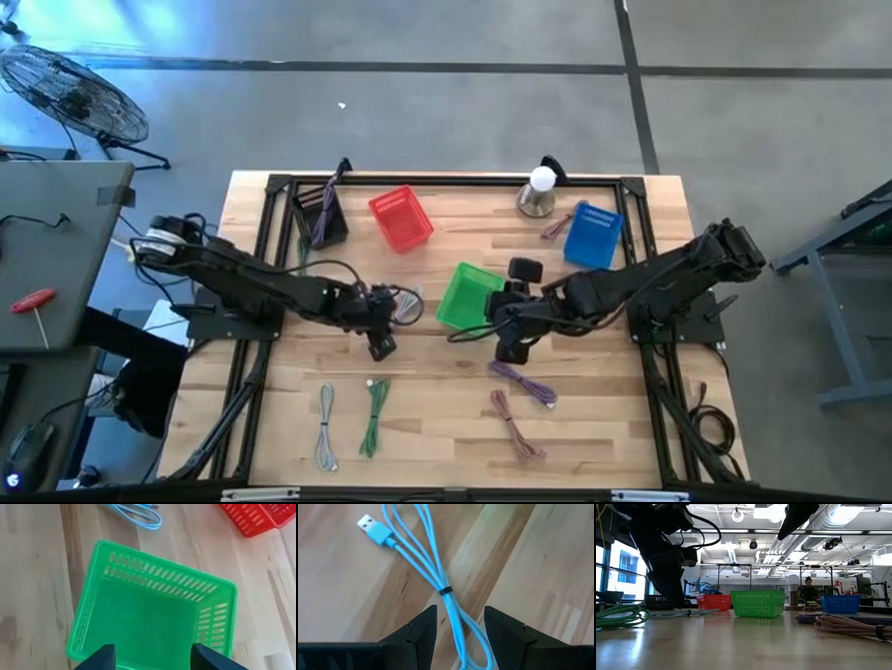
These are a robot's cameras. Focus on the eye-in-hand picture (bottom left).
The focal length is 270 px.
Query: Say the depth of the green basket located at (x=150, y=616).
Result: 30.0 centimetres.
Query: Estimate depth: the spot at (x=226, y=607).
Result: 28.2 centimetres.
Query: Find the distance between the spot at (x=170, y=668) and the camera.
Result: 28.8 centimetres.
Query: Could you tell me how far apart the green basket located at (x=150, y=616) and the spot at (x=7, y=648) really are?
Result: 15.1 centimetres.
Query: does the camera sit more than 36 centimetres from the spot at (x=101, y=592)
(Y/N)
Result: N.
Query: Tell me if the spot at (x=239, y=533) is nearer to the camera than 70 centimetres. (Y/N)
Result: Y.
